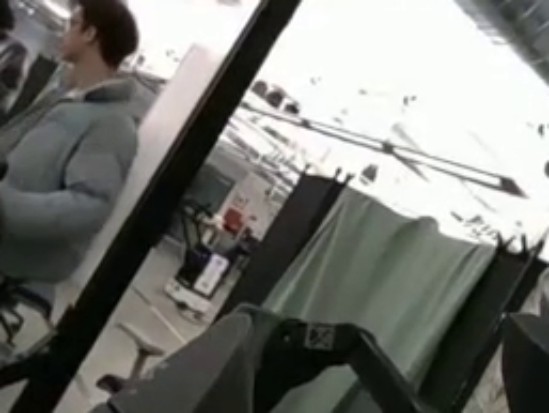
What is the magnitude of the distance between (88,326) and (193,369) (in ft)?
2.50

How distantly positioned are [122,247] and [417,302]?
199.8 centimetres

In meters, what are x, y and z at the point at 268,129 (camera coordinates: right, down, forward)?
(-0.031, -0.511, 4.670)

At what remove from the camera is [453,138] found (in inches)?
170.55

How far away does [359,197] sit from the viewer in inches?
126.78

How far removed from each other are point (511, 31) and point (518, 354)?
319.4 cm

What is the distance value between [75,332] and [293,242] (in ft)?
7.98

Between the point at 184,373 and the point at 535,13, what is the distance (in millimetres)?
3188

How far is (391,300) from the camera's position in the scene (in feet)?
8.98

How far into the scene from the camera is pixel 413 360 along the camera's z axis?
242.6 centimetres

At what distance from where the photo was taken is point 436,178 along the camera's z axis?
4321mm

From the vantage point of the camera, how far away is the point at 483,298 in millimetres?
2410

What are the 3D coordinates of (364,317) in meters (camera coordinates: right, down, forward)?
(0.371, 0.454, 2.797)

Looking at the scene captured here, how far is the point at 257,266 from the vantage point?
10.664ft

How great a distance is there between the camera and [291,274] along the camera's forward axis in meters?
3.04

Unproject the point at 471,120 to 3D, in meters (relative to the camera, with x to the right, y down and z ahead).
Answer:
(1.232, -0.532, 4.256)

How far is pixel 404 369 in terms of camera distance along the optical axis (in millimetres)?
2423
